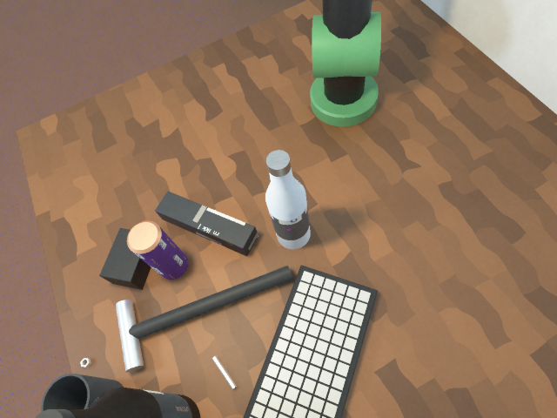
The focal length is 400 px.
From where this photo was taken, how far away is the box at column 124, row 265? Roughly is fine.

~26in

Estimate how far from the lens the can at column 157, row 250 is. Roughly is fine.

~23in

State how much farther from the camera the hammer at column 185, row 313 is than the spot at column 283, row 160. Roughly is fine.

~5in

